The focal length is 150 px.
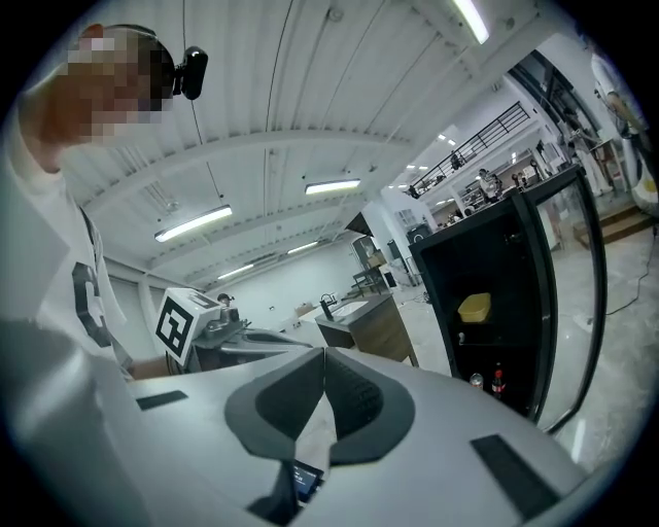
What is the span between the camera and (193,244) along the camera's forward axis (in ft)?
8.300

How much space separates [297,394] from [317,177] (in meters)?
3.135

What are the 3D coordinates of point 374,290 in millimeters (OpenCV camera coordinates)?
(1481, 661, 4738)

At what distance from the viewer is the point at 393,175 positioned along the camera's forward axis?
3.431m

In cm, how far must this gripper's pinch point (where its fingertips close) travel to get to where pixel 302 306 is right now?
514.5

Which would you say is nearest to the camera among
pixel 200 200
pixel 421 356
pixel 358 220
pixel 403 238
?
pixel 421 356

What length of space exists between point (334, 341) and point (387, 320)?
0.807 metres

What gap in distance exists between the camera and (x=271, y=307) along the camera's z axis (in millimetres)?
4891

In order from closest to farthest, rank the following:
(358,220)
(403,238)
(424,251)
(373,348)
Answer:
(424,251), (373,348), (403,238), (358,220)

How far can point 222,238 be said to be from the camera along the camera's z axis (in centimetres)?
278.6

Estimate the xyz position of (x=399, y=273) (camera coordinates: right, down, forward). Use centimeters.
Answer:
(182.1, 8.9, 372.7)

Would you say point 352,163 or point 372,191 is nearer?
point 352,163

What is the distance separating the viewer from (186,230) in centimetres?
175.0

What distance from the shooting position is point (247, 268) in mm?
4737

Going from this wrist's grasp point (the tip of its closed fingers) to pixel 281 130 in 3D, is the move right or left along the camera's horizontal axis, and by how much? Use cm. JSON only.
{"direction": "left", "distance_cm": 53.3}

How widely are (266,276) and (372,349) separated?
465.6 centimetres

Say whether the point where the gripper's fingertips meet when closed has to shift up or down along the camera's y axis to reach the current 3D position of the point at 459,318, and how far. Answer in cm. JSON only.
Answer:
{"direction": "down", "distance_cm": 14.3}

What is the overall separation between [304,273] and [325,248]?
118.4 centimetres

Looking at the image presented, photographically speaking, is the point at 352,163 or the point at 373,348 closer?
the point at 373,348

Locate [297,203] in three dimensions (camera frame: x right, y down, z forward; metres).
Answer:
(-0.659, -1.461, 3.218)

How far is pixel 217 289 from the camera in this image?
4527 mm

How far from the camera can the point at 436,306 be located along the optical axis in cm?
49.5

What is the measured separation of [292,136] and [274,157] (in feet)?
1.522

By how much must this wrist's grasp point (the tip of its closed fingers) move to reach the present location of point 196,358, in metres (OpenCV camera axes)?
(-0.132, 0.042, 0.016)

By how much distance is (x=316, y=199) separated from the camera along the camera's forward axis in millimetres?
3390

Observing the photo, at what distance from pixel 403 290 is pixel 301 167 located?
3.510 m

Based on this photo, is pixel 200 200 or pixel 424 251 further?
pixel 200 200
